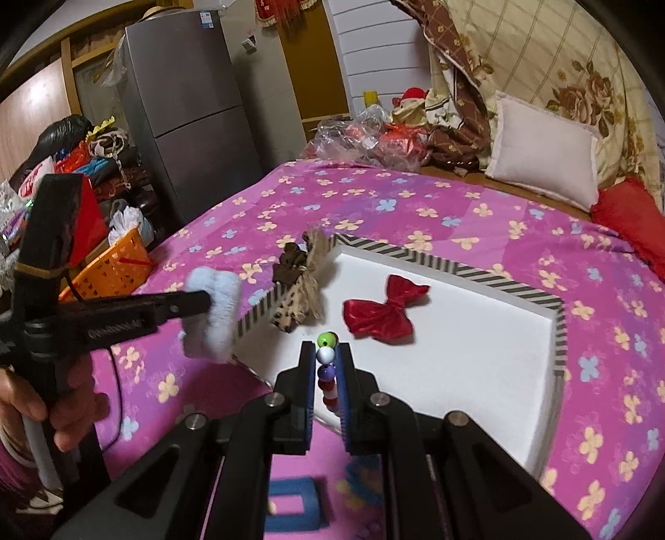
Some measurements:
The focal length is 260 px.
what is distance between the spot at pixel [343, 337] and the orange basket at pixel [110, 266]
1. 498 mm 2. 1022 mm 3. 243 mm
1

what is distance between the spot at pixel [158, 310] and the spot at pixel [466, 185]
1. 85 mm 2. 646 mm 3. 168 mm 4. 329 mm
2

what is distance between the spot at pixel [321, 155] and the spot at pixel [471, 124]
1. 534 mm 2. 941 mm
1

